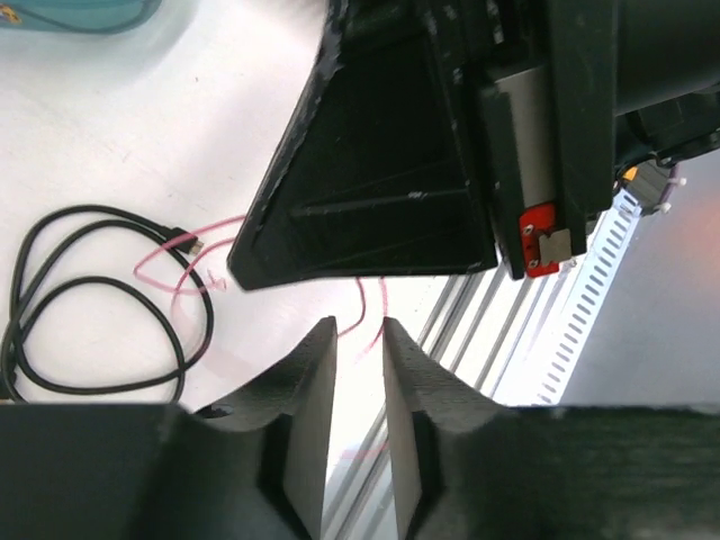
The horizontal offset in the image from the tool tip to the teal tray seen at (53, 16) is 22.7 cm left.
Moving straight along its axis, the tool tip reaches the level of the teal tray after 27.1 cm.
